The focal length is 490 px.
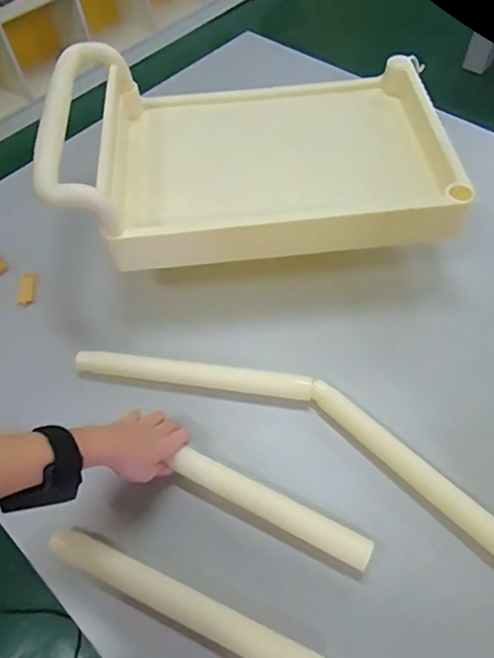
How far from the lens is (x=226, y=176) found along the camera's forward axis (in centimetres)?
74.8

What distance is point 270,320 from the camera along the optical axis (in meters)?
0.751

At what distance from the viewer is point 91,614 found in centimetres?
51.5

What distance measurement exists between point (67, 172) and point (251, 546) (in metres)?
0.495

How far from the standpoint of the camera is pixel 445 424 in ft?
2.144

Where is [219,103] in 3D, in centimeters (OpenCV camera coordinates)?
(-4.6, -38.1, 81.9)

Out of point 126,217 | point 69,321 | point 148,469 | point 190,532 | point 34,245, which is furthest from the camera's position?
point 34,245

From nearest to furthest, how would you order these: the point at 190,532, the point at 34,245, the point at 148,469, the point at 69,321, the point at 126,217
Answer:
1. the point at 148,469
2. the point at 190,532
3. the point at 126,217
4. the point at 69,321
5. the point at 34,245

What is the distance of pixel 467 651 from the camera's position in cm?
46.7

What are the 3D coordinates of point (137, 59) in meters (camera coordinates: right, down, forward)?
(-0.567, -1.393, 2.499)

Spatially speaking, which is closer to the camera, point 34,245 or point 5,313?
point 5,313

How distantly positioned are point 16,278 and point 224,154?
37.7 cm

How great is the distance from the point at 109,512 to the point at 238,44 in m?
0.967

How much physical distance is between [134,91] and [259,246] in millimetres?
346

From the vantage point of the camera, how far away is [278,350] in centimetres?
74.2

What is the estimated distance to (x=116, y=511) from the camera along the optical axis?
0.563 m

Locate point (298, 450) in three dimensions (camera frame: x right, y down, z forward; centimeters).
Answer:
(6.4, 15.3, 61.4)

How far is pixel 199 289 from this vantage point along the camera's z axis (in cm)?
74.2

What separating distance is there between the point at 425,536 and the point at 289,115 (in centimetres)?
64.0

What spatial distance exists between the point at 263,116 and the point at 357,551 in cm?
65.0

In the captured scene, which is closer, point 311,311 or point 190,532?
point 190,532

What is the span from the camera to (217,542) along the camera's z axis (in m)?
0.561

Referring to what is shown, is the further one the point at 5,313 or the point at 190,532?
the point at 5,313
